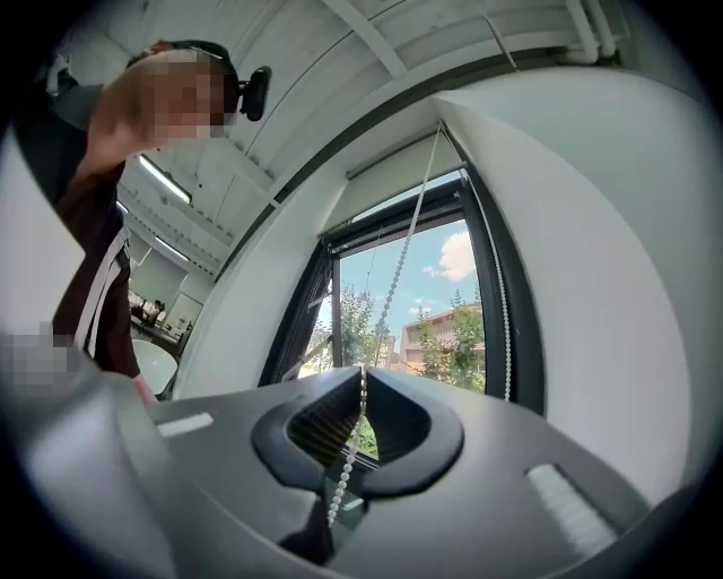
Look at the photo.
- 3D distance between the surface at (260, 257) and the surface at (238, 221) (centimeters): 248.4
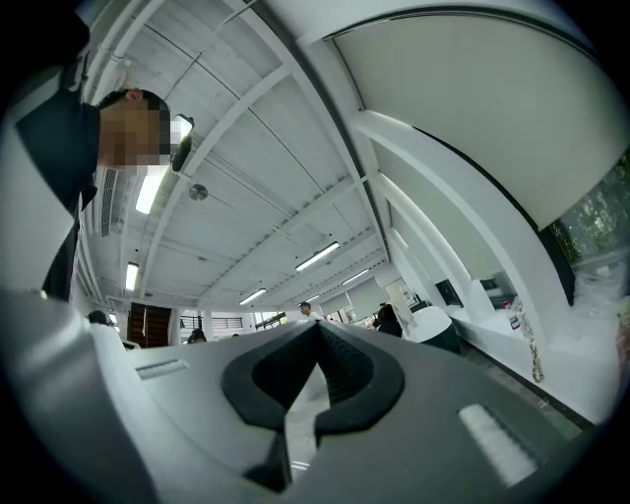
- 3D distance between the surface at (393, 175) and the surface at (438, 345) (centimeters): 188.0
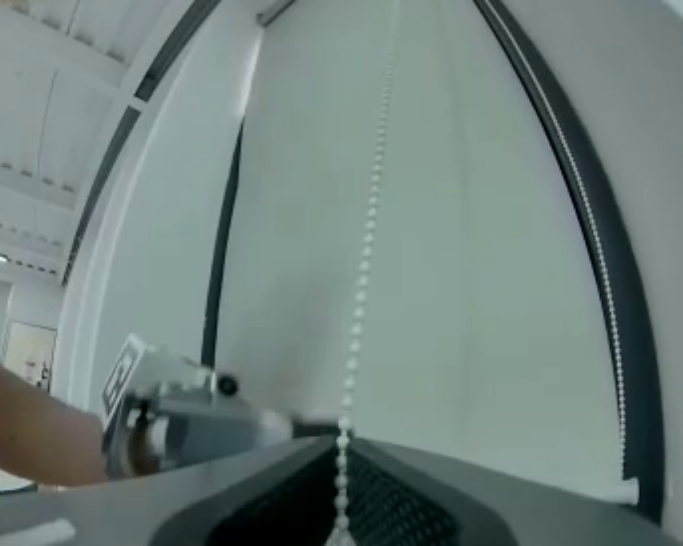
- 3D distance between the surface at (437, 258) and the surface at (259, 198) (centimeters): 47.8
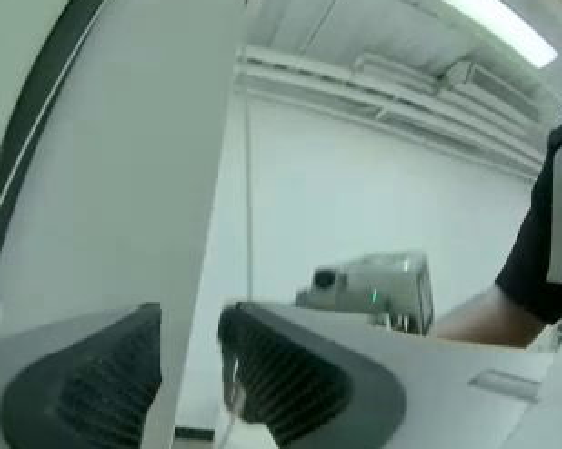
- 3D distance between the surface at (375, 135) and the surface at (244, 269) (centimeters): 163.6
